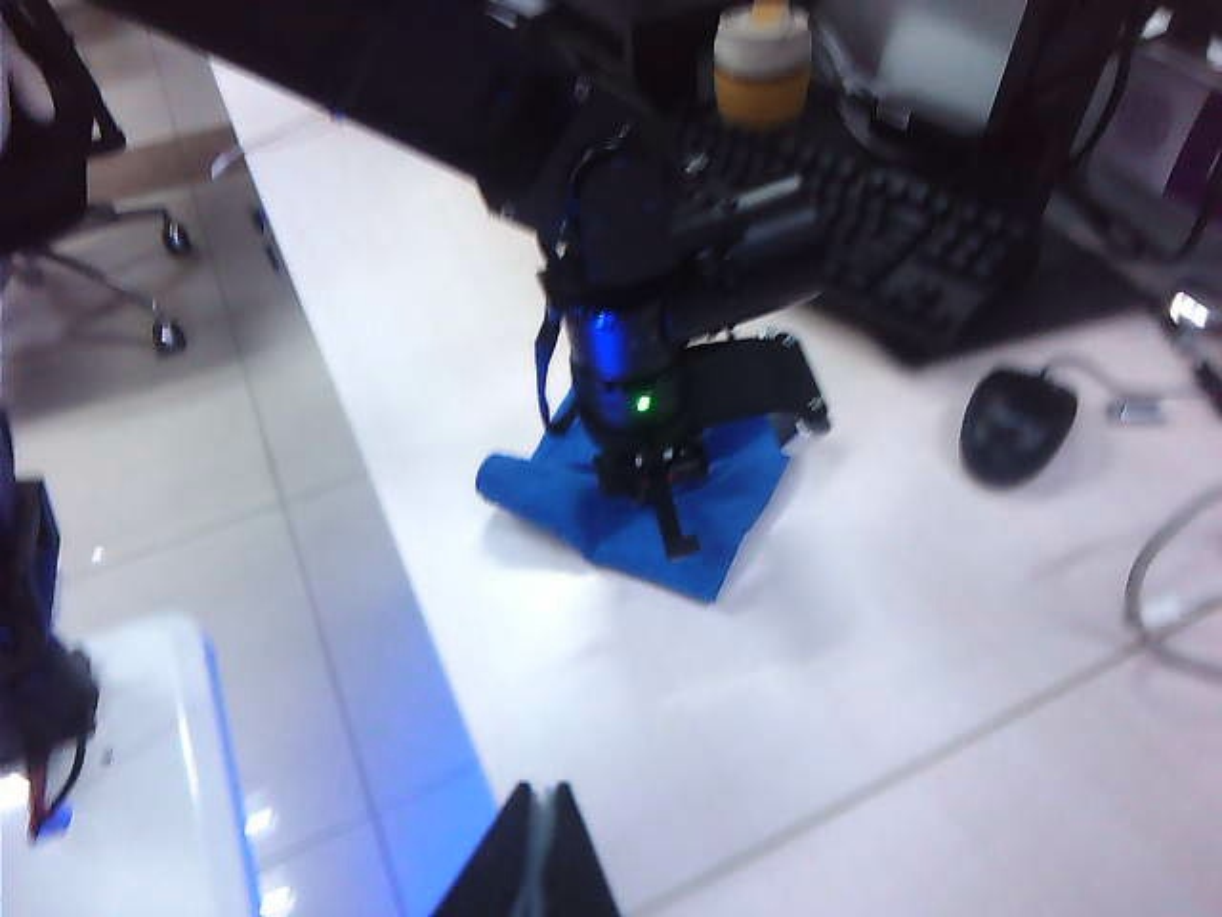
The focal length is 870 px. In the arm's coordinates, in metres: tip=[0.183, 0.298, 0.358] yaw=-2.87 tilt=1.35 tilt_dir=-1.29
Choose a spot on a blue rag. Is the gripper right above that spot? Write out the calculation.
Blue rag: pixel (554, 491)
Where the gripper would land: below the image
Error right in the image ≈ -0.044 m
Error up in the image ≈ 0.310 m
Image right, in the arm's axes = (cos(yaw), sin(yaw)) = (cos(-2.87), sin(-2.87)) = (-0.963, -0.268)
Image up, in the arm's axes = (-sin(yaw), cos(yaw)) = (0.268, -0.963)
Move = error right × image right + error up × image up = -0.044 × (-0.963, -0.268) + 0.310 × (0.268, -0.963) = (0.125, -0.287) m
Target = tip + move = (0.183, 0.298) + (0.125, -0.287) = (0.308, 0.011) m
Length of the move = √(0.125² + (-0.287)²) = 0.313 m
Lined up (within 0.02 m)? 0.313 ≥ 0.02, so no
